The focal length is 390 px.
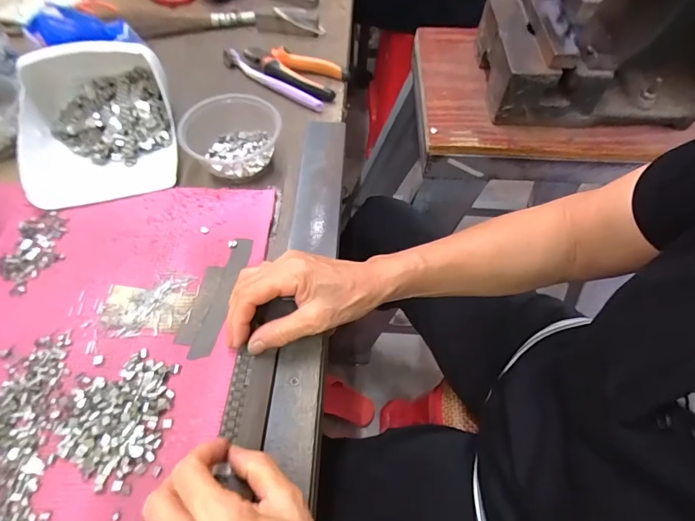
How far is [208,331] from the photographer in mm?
342

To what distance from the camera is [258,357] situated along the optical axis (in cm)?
32.3

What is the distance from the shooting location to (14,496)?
27.3cm

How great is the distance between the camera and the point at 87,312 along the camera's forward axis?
34.8 cm

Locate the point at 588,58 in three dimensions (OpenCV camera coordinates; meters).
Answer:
(0.309, -0.260, 0.501)

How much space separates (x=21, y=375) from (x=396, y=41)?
127.5 cm

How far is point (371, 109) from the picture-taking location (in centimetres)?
140.1

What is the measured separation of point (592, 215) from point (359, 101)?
5.174ft

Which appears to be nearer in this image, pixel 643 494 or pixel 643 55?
pixel 643 494

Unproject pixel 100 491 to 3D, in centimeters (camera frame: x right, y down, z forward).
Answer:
(-17.5, 16.4, 27.7)

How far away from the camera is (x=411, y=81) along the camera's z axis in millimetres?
754

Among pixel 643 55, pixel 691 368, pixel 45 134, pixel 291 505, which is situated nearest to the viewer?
pixel 691 368

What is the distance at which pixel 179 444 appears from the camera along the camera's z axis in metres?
0.295

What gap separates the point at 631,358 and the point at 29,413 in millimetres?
423

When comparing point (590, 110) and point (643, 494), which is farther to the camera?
point (590, 110)

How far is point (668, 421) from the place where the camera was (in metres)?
0.199

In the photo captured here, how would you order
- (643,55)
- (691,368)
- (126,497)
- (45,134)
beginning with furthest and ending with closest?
(643,55) → (45,134) → (126,497) → (691,368)

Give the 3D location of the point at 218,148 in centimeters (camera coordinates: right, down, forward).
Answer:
(-15.1, -13.1, 45.6)

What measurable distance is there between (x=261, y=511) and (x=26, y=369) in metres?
0.234

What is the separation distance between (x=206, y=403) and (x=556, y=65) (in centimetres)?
55.3

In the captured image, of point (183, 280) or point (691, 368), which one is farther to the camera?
point (183, 280)

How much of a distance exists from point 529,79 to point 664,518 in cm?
47.8

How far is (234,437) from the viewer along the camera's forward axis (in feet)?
0.952
